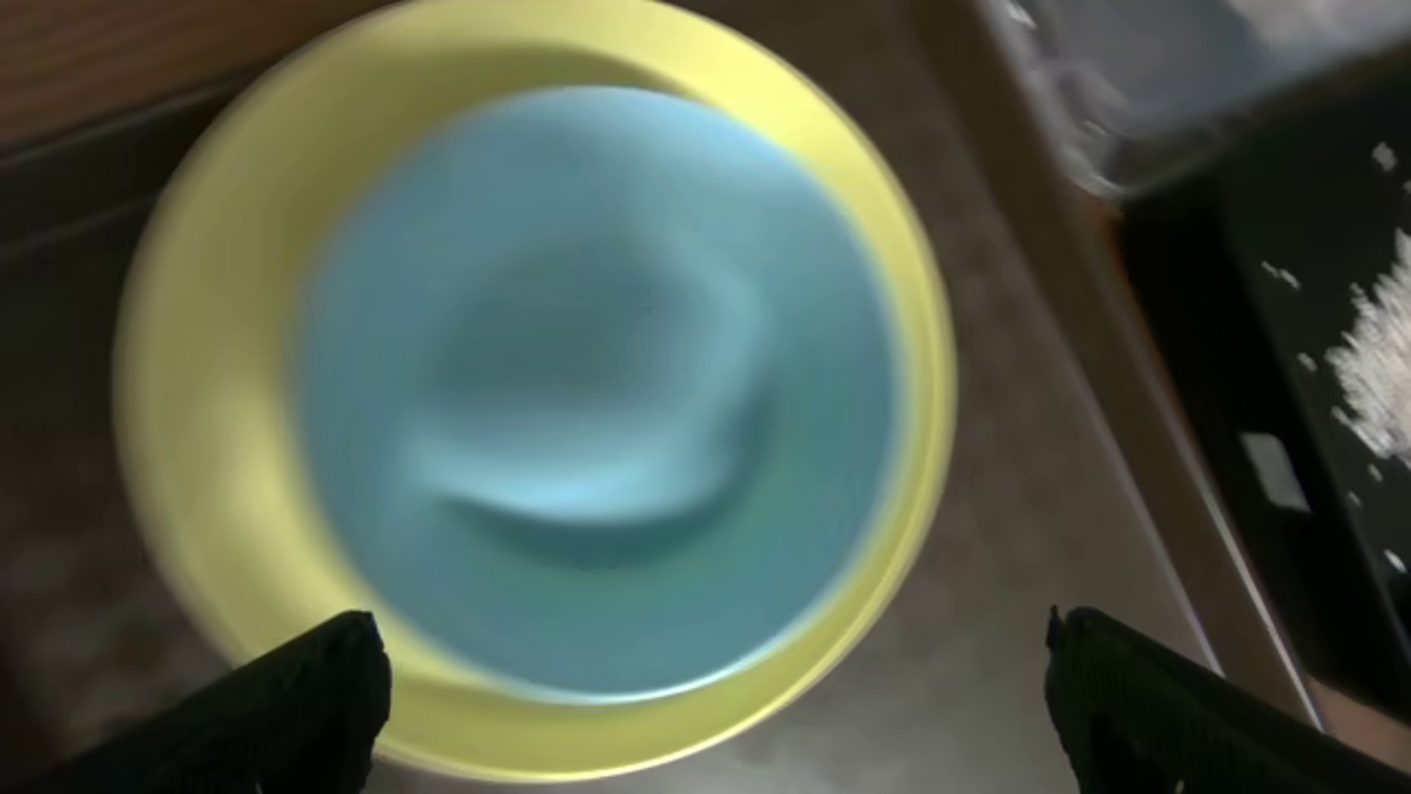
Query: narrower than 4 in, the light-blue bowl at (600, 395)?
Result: No.
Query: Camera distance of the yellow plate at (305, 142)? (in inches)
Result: 6.4 in.
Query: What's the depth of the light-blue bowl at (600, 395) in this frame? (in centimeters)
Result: 18.3 cm.
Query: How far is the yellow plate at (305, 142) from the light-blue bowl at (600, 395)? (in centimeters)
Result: 8.9 cm.
